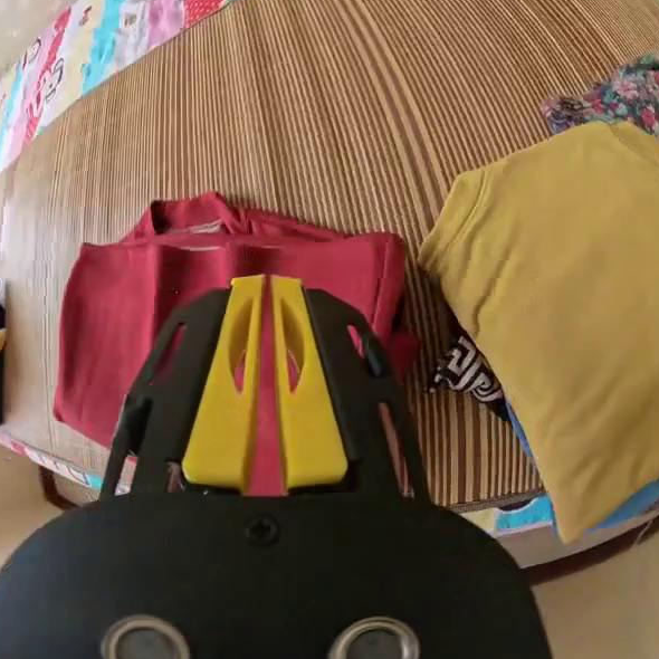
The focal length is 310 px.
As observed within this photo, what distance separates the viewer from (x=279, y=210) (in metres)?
0.277

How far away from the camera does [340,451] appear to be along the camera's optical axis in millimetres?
70

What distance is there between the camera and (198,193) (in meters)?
0.299

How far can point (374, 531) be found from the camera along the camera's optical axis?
5.1 centimetres

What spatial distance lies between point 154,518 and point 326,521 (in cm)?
3.0

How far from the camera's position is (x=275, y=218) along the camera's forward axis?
26.8 cm

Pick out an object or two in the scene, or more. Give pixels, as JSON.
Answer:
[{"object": "red long sleeve", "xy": [114, 299]}, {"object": "folded yellow garment", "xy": [597, 278]}]

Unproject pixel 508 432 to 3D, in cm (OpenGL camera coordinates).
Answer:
(15.4, -8.8, -24.4)

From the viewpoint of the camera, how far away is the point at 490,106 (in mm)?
228

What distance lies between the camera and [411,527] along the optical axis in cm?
5.3

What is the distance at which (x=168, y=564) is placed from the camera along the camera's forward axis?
0.040 metres

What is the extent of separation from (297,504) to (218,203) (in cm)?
29.3

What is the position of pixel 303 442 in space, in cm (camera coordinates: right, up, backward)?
(-0.5, -2.6, -7.0)
